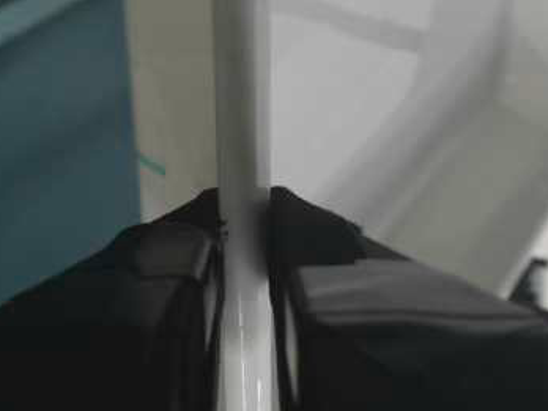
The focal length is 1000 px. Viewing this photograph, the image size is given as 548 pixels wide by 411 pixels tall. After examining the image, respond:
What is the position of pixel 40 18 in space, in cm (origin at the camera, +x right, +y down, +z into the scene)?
(-7.7, -6.2, 32.7)

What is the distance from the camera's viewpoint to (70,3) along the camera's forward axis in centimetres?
33.8

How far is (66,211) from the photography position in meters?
0.36

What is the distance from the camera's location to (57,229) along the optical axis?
0.35 meters

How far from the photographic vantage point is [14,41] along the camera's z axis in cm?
32.0

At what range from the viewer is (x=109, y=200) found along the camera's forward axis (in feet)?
1.24

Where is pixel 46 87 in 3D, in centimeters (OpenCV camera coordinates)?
(-7.7, -4.0, 33.5)

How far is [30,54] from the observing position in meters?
0.33

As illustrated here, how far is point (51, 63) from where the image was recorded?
33.5cm

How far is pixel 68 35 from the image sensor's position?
0.34m

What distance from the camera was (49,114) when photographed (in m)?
0.34
